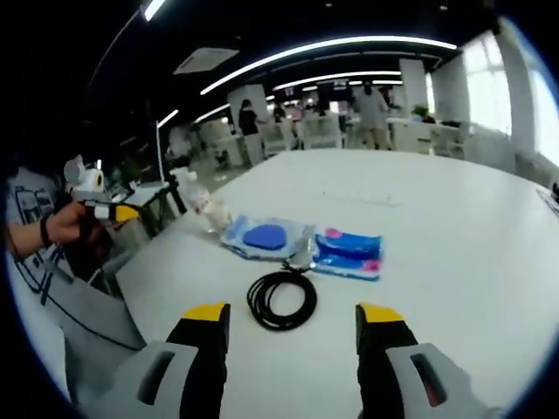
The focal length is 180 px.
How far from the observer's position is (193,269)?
38.0cm

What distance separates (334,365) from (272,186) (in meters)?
0.623

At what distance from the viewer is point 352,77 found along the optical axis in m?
3.853

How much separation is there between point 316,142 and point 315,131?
0.540ft

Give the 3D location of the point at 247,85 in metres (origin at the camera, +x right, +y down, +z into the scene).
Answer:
(-1.060, -3.499, 3.846)

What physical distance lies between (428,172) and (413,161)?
0.151 m

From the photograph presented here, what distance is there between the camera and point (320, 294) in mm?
276

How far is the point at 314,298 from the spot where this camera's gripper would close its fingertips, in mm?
153

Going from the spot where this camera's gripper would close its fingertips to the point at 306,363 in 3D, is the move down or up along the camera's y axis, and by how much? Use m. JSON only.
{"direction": "down", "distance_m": 0.132}

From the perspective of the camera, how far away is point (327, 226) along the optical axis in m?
0.422

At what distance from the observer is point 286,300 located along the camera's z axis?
10.88 inches

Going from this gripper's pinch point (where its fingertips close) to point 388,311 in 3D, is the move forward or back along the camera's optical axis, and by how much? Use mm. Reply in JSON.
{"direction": "back", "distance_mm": 42}

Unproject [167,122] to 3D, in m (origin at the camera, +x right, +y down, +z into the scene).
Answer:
(-3.360, -2.670, 3.827)

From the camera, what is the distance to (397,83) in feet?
11.426

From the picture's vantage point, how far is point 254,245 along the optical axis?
40.1cm

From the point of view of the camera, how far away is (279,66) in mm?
3549

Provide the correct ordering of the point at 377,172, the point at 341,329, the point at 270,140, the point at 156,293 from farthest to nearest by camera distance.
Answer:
the point at 270,140
the point at 377,172
the point at 156,293
the point at 341,329

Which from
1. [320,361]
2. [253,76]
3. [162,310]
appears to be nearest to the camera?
[320,361]

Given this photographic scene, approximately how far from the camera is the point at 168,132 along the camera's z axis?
12.985ft

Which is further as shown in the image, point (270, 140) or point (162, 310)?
point (270, 140)

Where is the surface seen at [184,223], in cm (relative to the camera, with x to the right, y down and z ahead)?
(-37.4, 1.7, 59.7)

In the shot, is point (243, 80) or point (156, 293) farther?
point (243, 80)

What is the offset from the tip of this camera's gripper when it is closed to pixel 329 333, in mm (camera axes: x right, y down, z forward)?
(46, 104, 88)

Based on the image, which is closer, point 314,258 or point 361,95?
point 314,258

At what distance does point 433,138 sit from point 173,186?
3.489 meters

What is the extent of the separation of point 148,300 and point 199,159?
16.601 feet

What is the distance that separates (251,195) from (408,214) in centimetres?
52.0
